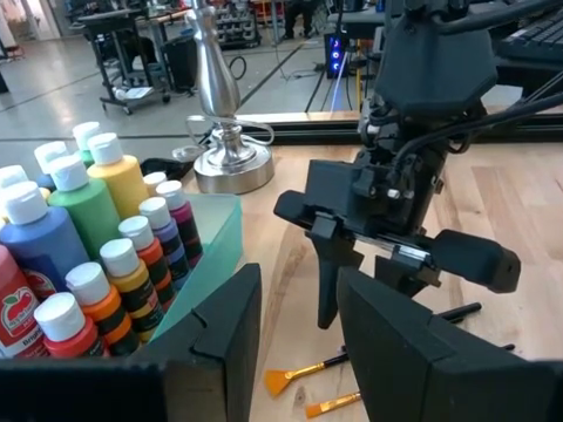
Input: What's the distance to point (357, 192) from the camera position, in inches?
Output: About 9.3 inches.
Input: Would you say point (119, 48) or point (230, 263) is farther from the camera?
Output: Point (119, 48).
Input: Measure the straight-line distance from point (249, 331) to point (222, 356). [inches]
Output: About 0.9 inches.
